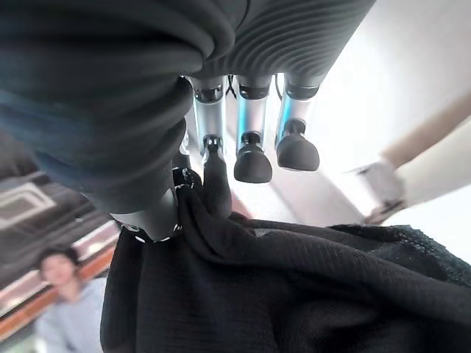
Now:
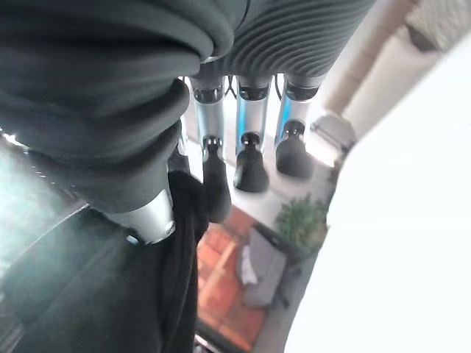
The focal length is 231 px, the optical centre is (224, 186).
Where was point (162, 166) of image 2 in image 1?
on the gripper
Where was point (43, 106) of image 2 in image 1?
on the gripper
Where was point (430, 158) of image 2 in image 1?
out of view
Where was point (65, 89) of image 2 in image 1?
on the gripper
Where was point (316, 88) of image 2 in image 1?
on the gripper
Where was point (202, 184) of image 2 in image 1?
on the gripper
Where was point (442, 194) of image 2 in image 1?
out of view
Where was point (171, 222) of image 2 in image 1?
on the gripper
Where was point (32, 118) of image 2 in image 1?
on the gripper
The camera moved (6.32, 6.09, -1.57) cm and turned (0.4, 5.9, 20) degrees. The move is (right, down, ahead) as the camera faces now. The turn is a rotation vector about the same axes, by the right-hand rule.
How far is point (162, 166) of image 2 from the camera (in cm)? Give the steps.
In image 1: it moves with the camera, so can't triangulate
Estimated depth: about 6.9 cm
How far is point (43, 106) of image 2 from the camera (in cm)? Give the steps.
In image 1: it moves with the camera, so can't triangulate
Estimated depth: about 4.5 cm
